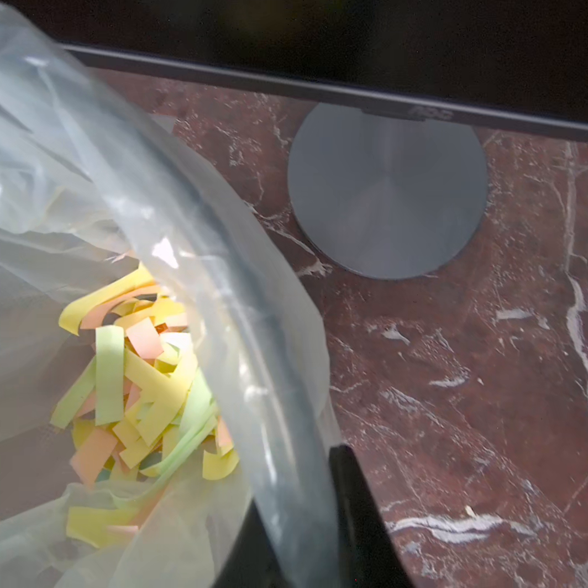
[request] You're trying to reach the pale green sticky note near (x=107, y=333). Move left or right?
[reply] left
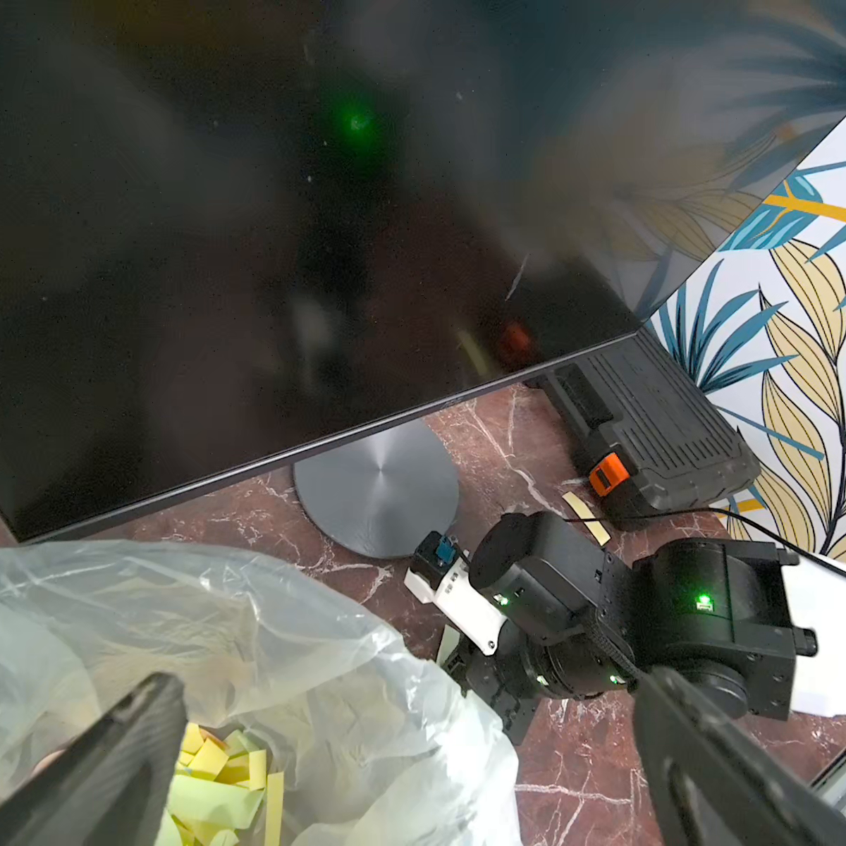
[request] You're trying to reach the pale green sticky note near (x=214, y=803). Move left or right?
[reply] left
